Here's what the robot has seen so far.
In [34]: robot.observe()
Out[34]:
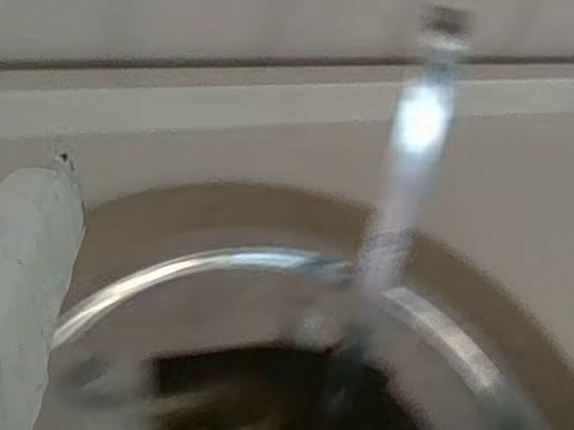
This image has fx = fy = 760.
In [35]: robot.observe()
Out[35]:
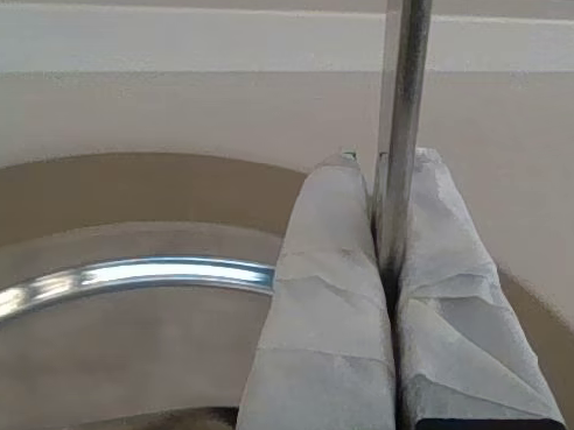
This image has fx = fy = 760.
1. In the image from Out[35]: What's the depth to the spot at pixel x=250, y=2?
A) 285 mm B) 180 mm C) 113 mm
A
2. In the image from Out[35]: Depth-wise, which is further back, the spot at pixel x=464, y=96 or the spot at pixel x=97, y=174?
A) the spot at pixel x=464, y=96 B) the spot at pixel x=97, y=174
A
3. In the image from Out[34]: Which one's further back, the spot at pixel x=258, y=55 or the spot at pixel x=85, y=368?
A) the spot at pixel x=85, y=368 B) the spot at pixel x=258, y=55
B
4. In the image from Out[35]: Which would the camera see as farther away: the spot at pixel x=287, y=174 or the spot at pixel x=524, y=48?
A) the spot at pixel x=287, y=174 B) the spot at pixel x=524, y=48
B
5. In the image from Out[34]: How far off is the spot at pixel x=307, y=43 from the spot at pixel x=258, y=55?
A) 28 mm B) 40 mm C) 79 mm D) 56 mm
A
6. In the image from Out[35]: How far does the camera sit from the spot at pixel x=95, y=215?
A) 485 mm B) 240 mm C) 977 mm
B
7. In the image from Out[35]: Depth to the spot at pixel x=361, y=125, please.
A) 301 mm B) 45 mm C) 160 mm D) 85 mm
A
